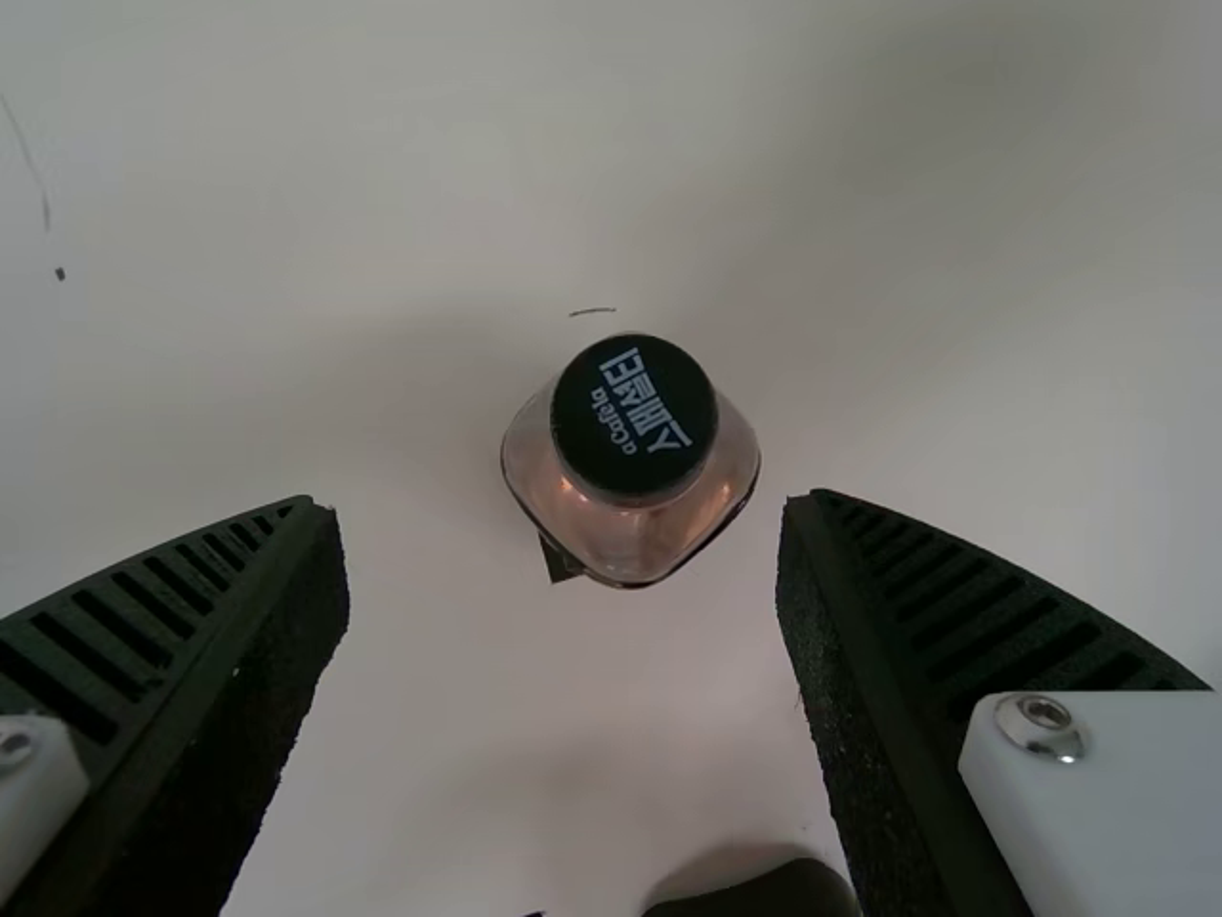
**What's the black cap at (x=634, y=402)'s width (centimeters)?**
3.9

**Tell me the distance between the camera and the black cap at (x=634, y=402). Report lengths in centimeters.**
17.5

